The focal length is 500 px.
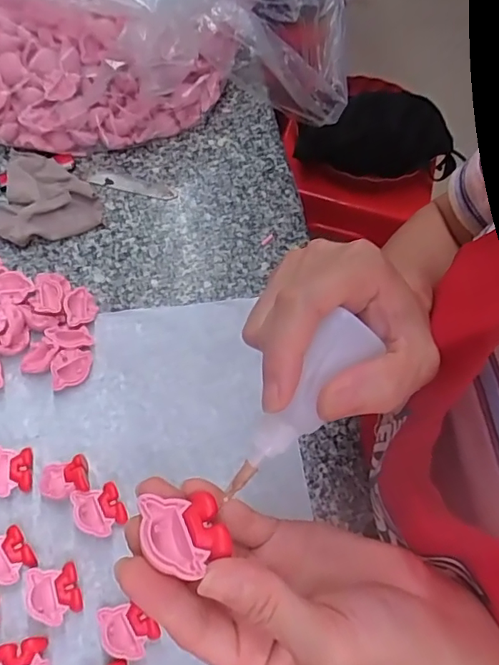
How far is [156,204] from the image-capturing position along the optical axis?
500 mm

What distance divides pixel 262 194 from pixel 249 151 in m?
0.062

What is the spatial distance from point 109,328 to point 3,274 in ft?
0.317

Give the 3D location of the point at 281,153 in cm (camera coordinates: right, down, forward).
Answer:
(3.4, -19.3, 54.2)

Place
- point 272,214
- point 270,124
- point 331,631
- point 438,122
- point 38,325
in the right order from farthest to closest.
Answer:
1. point 438,122
2. point 270,124
3. point 272,214
4. point 38,325
5. point 331,631

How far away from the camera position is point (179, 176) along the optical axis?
51.8 cm

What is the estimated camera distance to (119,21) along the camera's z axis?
49.5 cm

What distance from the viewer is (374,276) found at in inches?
8.10

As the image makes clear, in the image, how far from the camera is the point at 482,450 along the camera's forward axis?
0.819ft

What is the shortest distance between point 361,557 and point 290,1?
0.571m

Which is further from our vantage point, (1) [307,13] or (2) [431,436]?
(1) [307,13]

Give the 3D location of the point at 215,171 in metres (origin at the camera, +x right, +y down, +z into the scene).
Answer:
(-0.035, -0.168, 0.525)

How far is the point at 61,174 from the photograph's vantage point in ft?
1.621

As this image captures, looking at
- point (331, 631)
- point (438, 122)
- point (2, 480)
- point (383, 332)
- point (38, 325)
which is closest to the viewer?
point (331, 631)

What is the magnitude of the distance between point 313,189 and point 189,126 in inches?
13.28

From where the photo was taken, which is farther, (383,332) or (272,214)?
(272,214)

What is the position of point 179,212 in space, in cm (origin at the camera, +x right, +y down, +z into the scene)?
(-7.0, -11.9, 49.8)

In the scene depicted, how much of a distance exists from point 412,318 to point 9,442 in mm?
322

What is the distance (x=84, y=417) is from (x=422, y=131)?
709mm

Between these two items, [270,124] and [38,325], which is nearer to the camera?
[38,325]

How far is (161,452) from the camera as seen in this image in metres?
0.392

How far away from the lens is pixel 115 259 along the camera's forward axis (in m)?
0.468

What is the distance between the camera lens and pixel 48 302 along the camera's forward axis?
424mm
